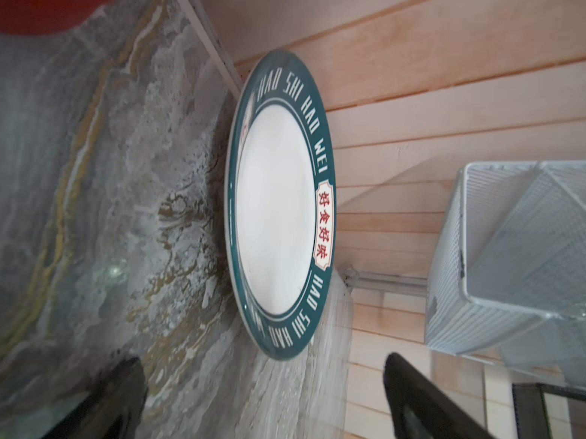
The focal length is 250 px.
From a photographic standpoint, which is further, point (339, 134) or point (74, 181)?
point (339, 134)

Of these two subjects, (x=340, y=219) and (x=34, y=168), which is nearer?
(x=34, y=168)

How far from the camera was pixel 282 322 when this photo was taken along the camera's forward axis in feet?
0.605

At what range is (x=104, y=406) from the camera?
63mm

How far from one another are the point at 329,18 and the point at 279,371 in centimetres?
25.9

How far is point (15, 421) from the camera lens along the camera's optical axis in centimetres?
5.4

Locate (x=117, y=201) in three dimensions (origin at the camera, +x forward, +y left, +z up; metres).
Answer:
(0.082, 0.062, 0.006)

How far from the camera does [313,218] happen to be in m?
0.260

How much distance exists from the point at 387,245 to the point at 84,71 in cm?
47.2

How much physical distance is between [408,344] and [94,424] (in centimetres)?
60.8

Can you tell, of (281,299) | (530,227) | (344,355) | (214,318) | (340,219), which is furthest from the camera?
(344,355)

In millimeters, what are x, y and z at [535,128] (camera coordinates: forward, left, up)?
(236, -198, 70)

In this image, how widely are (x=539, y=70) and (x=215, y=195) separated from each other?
237mm

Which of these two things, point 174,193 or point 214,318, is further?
point 214,318

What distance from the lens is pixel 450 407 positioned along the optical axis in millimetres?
71

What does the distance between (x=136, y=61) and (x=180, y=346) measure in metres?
0.111

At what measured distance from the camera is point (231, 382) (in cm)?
14.7

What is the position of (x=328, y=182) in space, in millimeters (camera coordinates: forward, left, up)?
(273, -35, 36)

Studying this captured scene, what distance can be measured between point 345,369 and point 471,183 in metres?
0.397

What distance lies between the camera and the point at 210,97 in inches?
4.93

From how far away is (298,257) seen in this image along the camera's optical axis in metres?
0.228

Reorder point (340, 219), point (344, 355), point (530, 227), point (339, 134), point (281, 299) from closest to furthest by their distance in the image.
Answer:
point (281, 299) < point (339, 134) < point (530, 227) < point (340, 219) < point (344, 355)

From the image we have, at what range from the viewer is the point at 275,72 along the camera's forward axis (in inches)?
6.08
